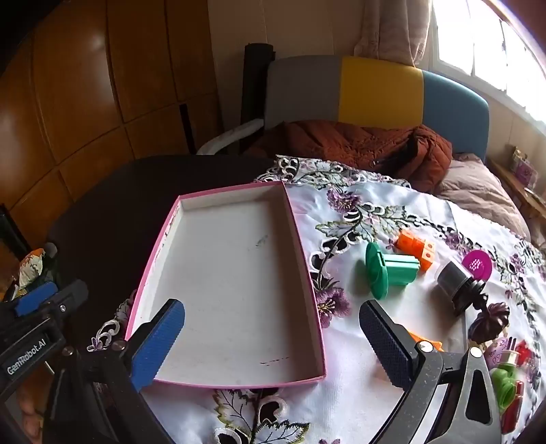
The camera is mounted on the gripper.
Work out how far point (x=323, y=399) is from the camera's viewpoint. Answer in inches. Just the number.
5.4

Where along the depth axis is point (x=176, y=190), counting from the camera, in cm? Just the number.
43.0

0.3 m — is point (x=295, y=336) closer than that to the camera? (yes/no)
Yes

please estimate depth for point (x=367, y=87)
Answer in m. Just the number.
0.647

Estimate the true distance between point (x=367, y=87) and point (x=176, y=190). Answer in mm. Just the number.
842

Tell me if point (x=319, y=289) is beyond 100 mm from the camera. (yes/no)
Yes

